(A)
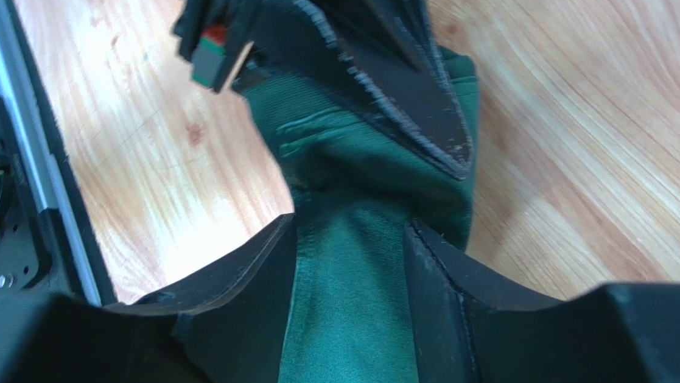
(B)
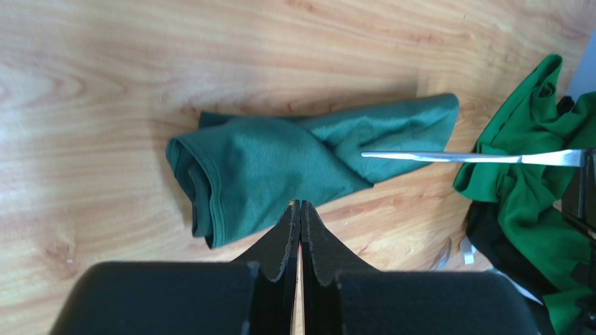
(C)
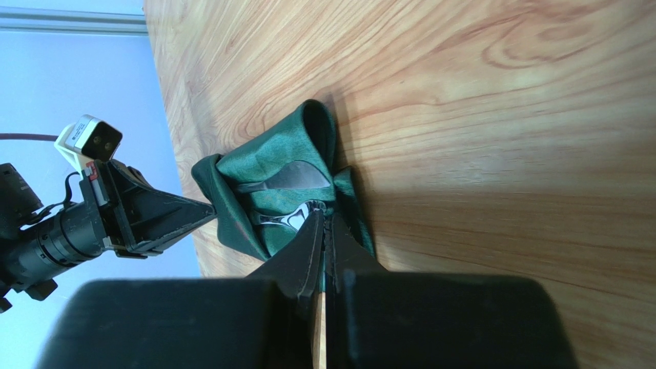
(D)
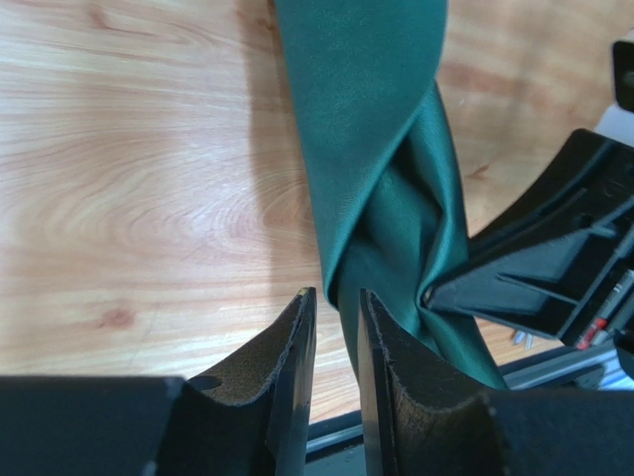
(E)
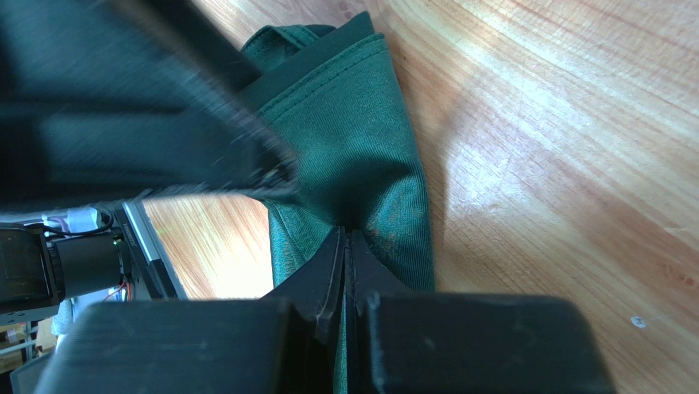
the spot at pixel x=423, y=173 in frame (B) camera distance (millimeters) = 374
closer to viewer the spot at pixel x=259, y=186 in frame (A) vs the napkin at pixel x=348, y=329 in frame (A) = napkin at pixel x=348, y=329 in frame (A)
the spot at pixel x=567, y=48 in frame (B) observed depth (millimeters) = 499
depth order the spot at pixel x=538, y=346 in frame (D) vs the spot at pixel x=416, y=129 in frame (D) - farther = spot at pixel x=538, y=346 in frame (D)
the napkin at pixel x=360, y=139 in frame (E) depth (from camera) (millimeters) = 125
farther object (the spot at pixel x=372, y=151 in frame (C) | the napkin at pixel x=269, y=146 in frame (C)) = napkin at pixel x=269, y=146 in frame (C)
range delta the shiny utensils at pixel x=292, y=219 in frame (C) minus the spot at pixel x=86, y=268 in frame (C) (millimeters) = -437
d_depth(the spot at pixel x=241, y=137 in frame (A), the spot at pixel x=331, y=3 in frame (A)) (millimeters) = 138
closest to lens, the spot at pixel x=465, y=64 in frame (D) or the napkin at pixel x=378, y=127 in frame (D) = napkin at pixel x=378, y=127 in frame (D)
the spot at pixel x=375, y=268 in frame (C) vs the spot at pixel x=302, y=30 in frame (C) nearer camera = spot at pixel x=375, y=268 in frame (C)
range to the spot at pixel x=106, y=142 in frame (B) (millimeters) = 165
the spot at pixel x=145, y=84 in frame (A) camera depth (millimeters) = 298
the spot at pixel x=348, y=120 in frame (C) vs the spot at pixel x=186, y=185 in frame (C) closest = spot at pixel x=348, y=120 in frame (C)
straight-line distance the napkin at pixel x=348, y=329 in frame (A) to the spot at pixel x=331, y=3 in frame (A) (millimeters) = 142
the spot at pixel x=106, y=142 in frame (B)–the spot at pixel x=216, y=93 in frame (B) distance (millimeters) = 68
